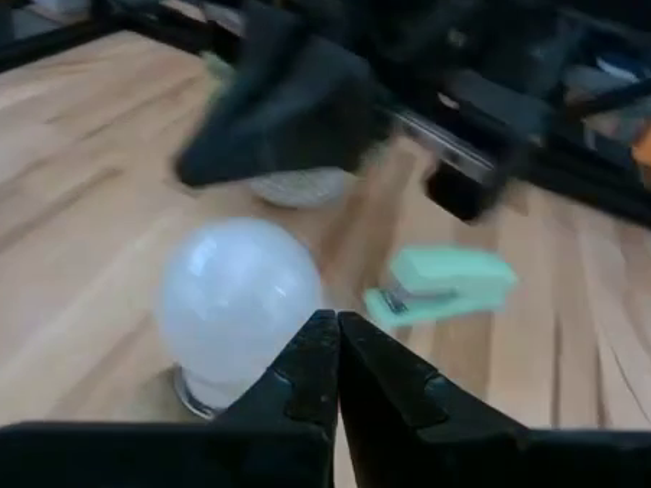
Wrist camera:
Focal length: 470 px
Comparing how far pixel <469, 132> and pixel <605, 202> are from the camera, the farther is pixel <605, 202>.
The camera sees pixel <391, 257> at a depth of 15.4 inches.
Taking pixel <313, 377> as the reference, pixel <290, 51> is farther away by 4.8 inches.
As the crow flies, pixel <469, 132> to pixel <313, 377> is 5.7 inches.
Between pixel <305, 237> and pixel <282, 361>, the one that lies farther from the camera is pixel <305, 237>.
